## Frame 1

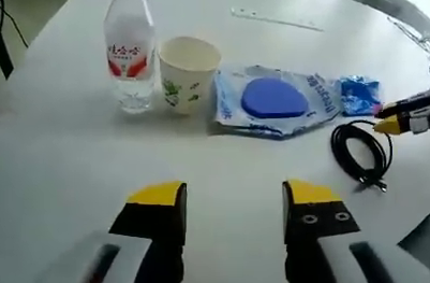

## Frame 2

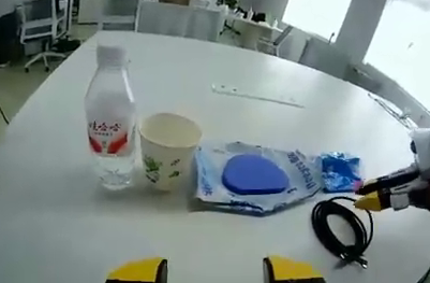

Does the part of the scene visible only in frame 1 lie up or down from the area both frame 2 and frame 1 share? down
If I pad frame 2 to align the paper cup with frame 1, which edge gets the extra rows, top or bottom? bottom
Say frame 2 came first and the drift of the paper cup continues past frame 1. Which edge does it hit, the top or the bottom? the top
